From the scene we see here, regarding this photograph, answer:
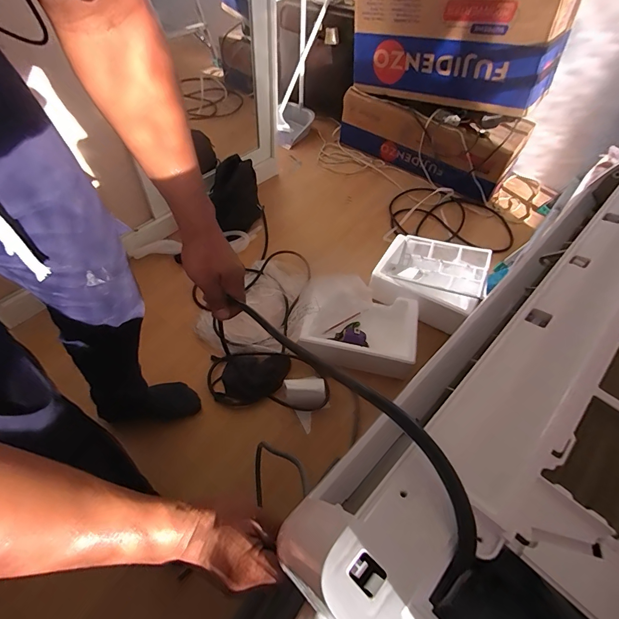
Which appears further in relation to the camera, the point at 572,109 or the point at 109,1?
the point at 572,109

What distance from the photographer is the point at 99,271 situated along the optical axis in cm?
56.4

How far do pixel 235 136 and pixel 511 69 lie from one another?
1.347 meters

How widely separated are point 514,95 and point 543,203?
58.2 cm

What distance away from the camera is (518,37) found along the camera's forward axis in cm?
120.9

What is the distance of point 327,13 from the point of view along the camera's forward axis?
5.090 feet

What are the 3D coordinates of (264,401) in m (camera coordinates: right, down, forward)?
(-0.126, 0.257, 1.008)

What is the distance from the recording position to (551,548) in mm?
209

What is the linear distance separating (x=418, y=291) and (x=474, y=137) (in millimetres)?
815

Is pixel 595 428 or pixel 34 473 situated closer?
pixel 595 428

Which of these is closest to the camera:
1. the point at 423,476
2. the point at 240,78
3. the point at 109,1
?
the point at 423,476

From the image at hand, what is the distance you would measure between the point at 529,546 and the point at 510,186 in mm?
1880

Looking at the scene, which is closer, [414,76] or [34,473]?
[34,473]

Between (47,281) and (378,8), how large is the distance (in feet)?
5.094

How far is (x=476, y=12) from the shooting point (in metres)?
1.232

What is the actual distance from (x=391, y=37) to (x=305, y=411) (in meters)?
1.446

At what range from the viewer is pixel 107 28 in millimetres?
318

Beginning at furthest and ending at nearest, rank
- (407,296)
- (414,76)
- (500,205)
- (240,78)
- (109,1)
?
(240,78) → (500,205) → (414,76) → (407,296) → (109,1)

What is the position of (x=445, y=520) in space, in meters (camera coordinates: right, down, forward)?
(0.081, 0.126, 0.214)

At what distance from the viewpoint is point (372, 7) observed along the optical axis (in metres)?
1.396

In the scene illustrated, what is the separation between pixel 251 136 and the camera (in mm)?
2012

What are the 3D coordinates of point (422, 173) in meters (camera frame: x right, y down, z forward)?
(0.519, -0.628, 1.660)

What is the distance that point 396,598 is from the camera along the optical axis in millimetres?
190
